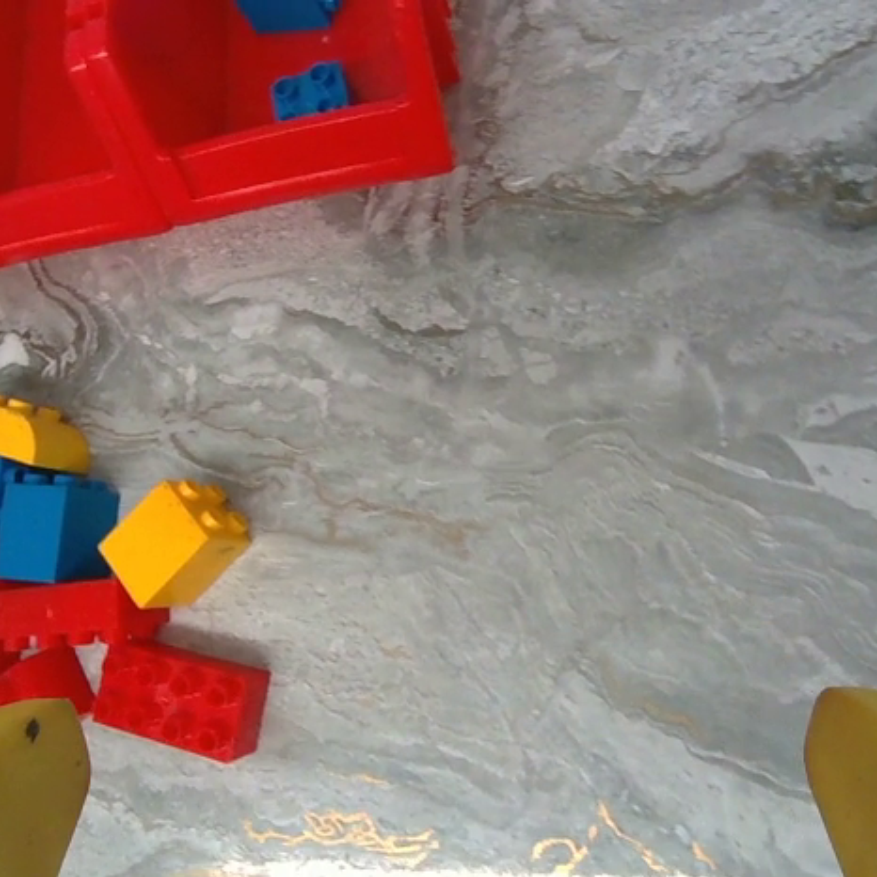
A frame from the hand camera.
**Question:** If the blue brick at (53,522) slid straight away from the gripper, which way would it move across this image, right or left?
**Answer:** left

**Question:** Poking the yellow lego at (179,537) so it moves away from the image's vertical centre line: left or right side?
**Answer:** right

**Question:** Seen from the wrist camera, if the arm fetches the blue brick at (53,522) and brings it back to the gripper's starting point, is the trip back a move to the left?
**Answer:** no

